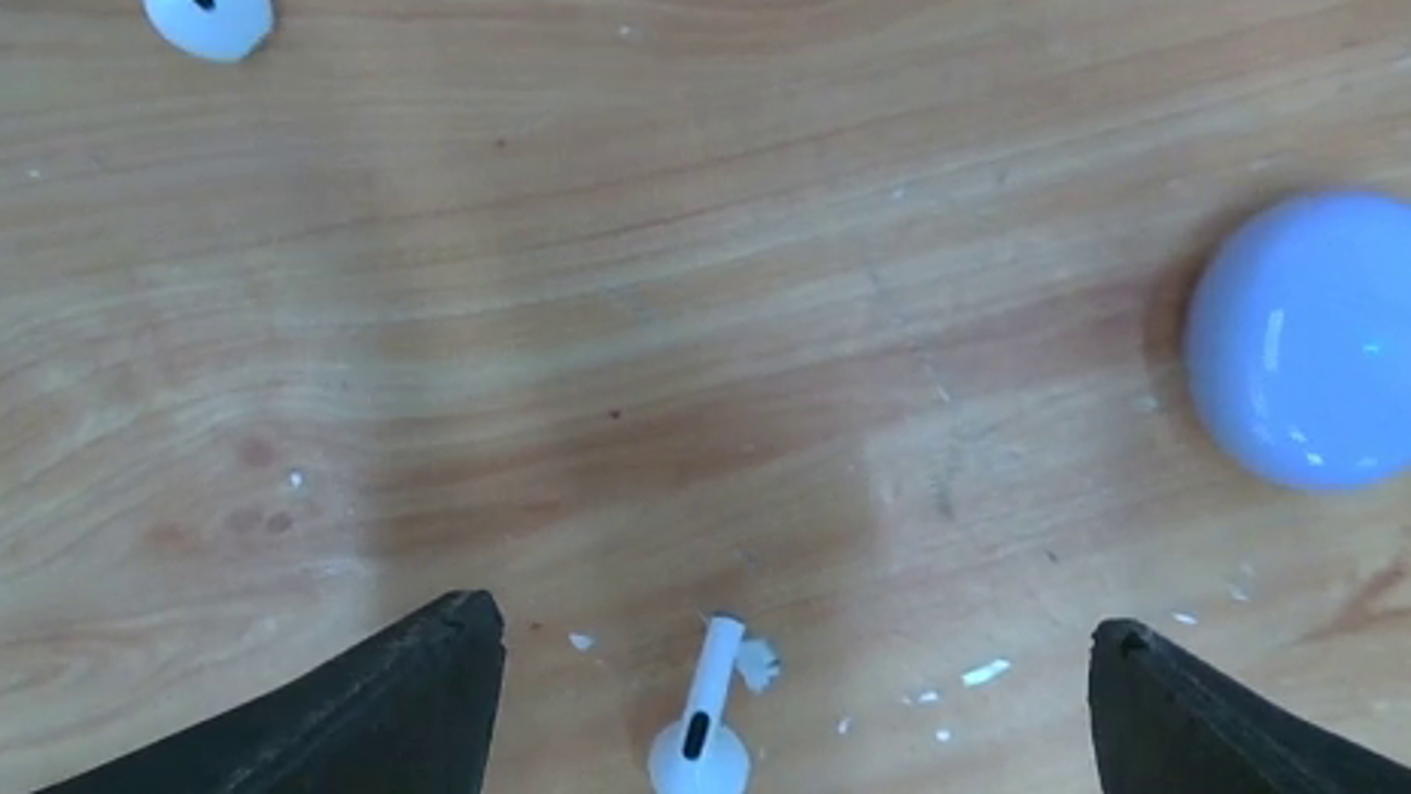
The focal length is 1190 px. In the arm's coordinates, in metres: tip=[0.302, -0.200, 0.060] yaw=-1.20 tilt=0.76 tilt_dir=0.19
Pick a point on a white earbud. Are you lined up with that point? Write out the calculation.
White earbud: at (703, 734)
Where the gripper would land if it went straight down: (740, 562)
Error right in the image ≈ -0.007 m
Error up in the image ≈ -0.025 m
Image right, in the arm's axes = (cos(yaw), sin(yaw)) = (cos(-1.20), sin(-1.20)) = (0.362, -0.932)
Image up, in the arm's axes = (-sin(yaw), cos(yaw)) = (0.932, 0.362)
Move = error right × image right + error up × image up = -0.007 × (0.362, -0.932) + (-0.025) × (0.932, 0.362) = (-0.026, -0.003) m
Goal = tip + move = (0.302, -0.200) + (-0.026, -0.003) = (0.276, -0.203) m
Distance to move = √((-0.026)² + (-0.003)²) = 0.026 m
Lined up (within 0.02 m)? 0.026 ≥ 0.02, so no
